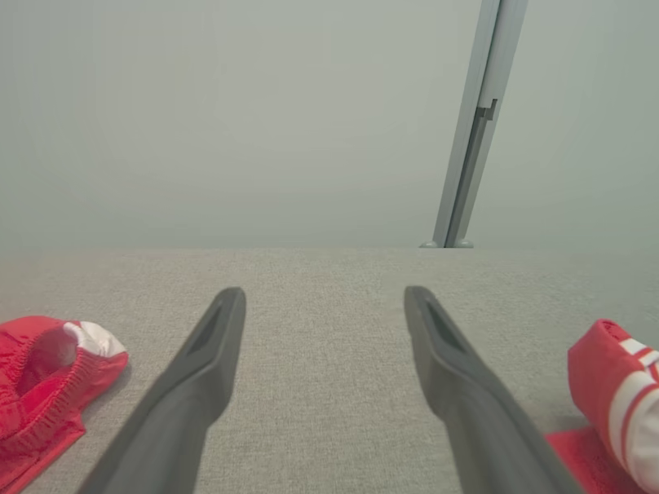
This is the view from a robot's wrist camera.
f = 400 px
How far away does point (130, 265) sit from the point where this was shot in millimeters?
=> 389 mm
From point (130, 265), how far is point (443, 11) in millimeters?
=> 561 mm
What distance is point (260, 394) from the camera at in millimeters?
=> 238 mm
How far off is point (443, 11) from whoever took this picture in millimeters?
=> 609 mm
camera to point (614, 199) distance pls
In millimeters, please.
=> 779 mm
